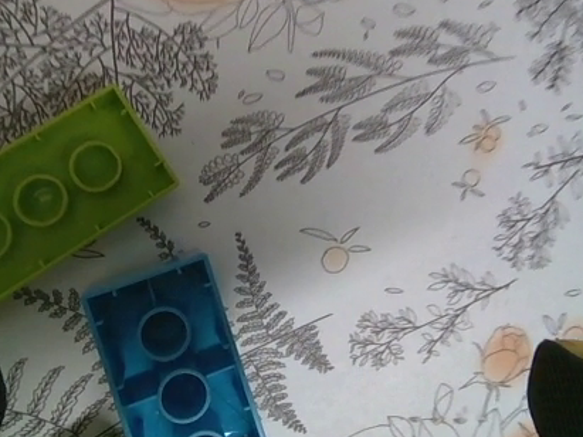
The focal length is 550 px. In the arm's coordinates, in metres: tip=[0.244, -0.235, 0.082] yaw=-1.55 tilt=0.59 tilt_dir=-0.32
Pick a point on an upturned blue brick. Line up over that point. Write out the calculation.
Upturned blue brick: pixel (179, 386)
Where the gripper would land: (224, 322)
Error right in the picture ≈ -0.011 m
Error up in the picture ≈ -0.015 m
Picture right, in the arm's axes = (cos(yaw), sin(yaw)) = (cos(-1.55), sin(-1.55)) = (0.021, -1.000)
Picture up, in the arm's axes = (-sin(yaw), cos(yaw)) = (1.000, 0.021)
Move = error right × picture right + error up × picture up = -0.011 × (0.021, -1.000) + (-0.015) × (1.000, 0.021) = (-0.015, 0.011) m
Target = tip + move = (0.244, -0.235) + (-0.015, 0.011) = (0.229, -0.224) m
Length of the move = √((-0.015)² + 0.011²) = 0.019 m
Already lined up (within 0.02 m)? 0.019 < 0.02, so yes
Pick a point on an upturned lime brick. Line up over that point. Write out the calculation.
Upturned lime brick: pixel (30, 202)
Where the gripper would land: (224, 322)
Error right in the picture ≈ -0.048 m
Error up in the picture ≈ 0.031 m
Picture right, in the arm's axes = (cos(yaw), sin(yaw)) = (cos(-1.55), sin(-1.55)) = (0.021, -1.000)
Picture up, in the arm's axes = (-sin(yaw), cos(yaw)) = (1.000, 0.021)
Move = error right × picture right + error up × picture up = -0.048 × (0.021, -1.000) + 0.031 × (1.000, 0.021) = (0.030, 0.049) m
Target = tip + move = (0.244, -0.235) + (0.030, 0.049) = (0.274, -0.186) m
Length of the move = √(0.030² + 0.049²) = 0.057 m
Already lined up (within 0.02 m)? 0.057 ≥ 0.02, so no
